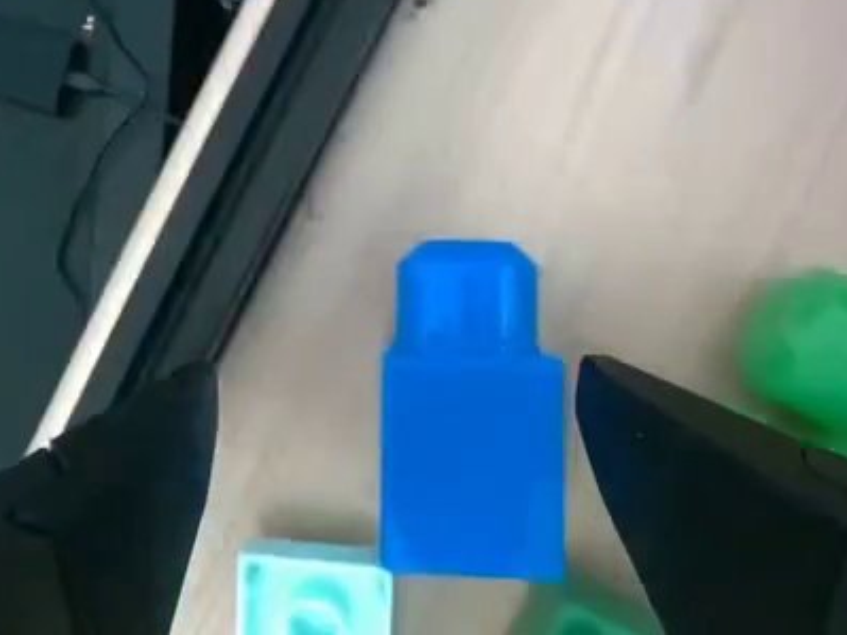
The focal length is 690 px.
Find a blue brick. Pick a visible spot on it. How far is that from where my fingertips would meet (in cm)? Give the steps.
Where the fingertips would meet: pixel (394, 380), depth ≈ 11.0 cm
Blue brick: pixel (474, 383), depth ≈ 11.2 cm
Forward = object depth - fingertip depth = 11.2 - 11.0 = 0.2 cm
Right of the fingertips ≈ 1.3 cm
Down from the fingertips ≈ 0.1 cm
Total distance = √(forward² + right² + down²) = √(0.2² + 1.3² + 0.1²) = 1.3 cm
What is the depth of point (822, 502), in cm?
6.0
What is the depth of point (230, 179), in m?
0.136
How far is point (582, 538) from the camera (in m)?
0.145
